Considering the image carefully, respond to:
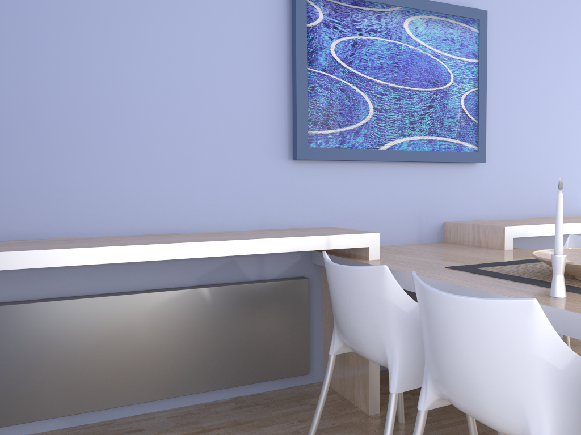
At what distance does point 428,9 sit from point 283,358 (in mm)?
2063

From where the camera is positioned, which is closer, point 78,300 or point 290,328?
point 78,300

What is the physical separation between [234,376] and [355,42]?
71.3 inches

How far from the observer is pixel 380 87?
2.71 meters

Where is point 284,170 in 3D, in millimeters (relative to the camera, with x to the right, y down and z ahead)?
(-31, -243, 2584)

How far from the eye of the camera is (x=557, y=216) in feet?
4.77

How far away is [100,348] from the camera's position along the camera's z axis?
218cm

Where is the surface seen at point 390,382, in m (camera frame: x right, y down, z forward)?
(0.33, 0.55, 1.67)

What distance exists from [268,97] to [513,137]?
168 cm

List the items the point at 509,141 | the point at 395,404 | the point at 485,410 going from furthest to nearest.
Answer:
1. the point at 509,141
2. the point at 395,404
3. the point at 485,410

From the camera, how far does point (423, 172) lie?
2939 millimetres

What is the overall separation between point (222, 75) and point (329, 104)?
0.57 meters

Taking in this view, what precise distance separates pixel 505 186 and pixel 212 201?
1908 millimetres

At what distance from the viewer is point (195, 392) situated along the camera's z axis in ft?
7.76

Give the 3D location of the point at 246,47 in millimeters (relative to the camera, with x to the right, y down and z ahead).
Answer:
(-216, -835, 2473)

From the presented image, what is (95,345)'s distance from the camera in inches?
85.7

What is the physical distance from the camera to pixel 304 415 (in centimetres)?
232

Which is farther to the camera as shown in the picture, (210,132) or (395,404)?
(210,132)

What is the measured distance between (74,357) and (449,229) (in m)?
2.11

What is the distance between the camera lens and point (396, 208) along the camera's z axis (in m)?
2.87

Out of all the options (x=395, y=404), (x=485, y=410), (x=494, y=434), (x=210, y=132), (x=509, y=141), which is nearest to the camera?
(x=485, y=410)

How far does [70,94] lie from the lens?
85.2 inches

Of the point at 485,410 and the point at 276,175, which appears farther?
the point at 276,175
